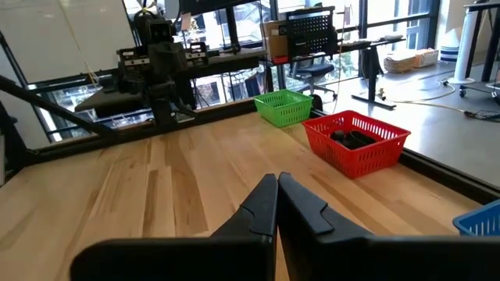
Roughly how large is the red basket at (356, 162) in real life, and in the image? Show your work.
Real size ≈ 16.0 cm
Edge pixels: (305, 127), (396, 160)
Size in the image = √((396 - 305)² + (160 - 127)²) = 97 px
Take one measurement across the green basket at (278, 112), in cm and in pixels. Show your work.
Real size ≈ 14.1 cm
Edge pixels: (260, 113), (312, 100)
Size in the image = √((312 - 260)² + (113 - 100)²) = 54 px
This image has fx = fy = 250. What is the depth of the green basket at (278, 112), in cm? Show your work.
Depth = focal length · real size / size in the image = 250 · 14.1 / 54 = 65.3 cm
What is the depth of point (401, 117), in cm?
264.6
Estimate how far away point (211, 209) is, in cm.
37.3
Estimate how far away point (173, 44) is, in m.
0.530
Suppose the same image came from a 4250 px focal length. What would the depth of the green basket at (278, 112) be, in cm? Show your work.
Depth = focal length · real size / size in the image = 4250 · 14.1 / 54 = 1109.7 cm
